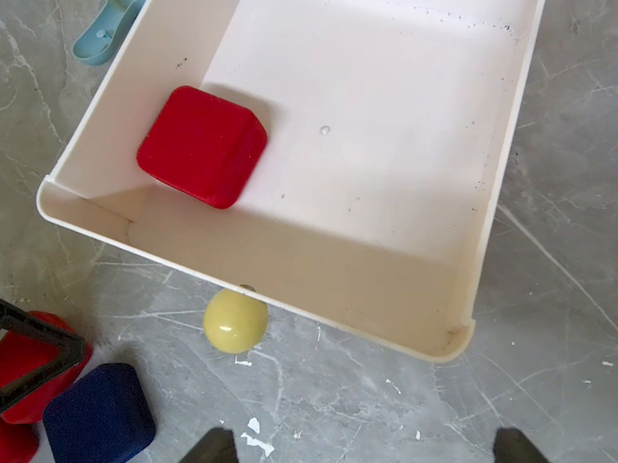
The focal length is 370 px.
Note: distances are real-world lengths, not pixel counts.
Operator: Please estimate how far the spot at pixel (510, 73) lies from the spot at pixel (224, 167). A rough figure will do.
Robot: 16 centimeters
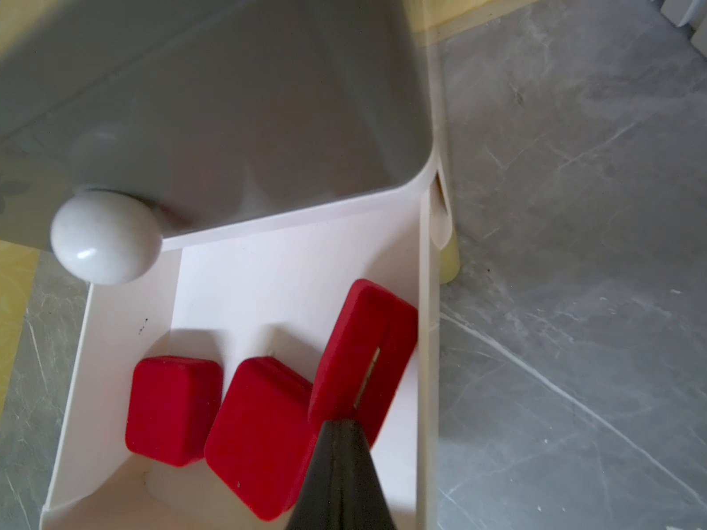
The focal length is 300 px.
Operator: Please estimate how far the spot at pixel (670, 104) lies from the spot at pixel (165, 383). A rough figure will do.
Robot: 36 centimeters
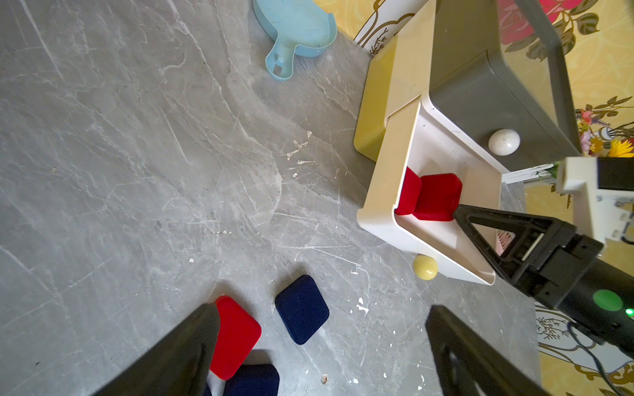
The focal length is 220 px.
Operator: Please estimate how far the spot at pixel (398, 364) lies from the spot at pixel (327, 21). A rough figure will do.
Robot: 55 centimeters
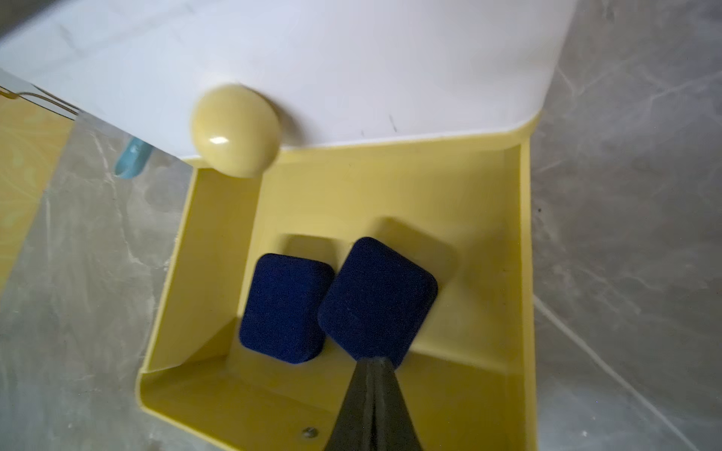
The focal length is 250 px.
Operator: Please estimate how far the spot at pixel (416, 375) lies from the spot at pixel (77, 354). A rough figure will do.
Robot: 36 centimeters
